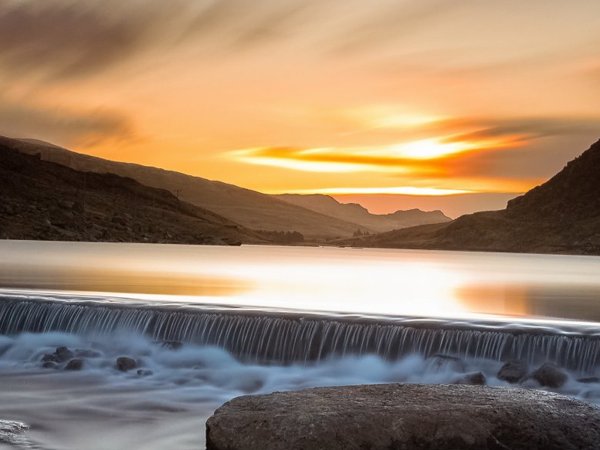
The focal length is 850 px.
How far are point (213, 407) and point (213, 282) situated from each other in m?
23.3

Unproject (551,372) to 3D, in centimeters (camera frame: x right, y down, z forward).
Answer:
(356, 210, 1175)

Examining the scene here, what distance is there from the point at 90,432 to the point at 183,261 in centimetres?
4774

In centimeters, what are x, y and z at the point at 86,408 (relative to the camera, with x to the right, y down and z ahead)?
(-266, 231, 1045)

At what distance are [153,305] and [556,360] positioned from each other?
7387 mm

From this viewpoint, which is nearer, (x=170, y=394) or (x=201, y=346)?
(x=170, y=394)

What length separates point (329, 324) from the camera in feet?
46.0

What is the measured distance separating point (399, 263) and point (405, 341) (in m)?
61.7

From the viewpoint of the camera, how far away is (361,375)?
1276 cm

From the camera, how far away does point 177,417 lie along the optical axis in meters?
9.99

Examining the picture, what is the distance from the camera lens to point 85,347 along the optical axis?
14.4 meters

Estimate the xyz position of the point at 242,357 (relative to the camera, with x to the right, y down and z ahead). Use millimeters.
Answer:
(-947, 2205, 13777)

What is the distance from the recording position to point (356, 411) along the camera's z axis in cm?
741

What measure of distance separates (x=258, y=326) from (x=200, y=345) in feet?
3.38

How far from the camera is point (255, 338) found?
46.4 ft

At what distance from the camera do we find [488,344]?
1286cm

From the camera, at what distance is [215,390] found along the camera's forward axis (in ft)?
38.6

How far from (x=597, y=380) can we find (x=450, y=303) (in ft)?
51.2

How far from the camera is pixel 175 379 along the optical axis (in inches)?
493

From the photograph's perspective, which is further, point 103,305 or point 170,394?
point 103,305
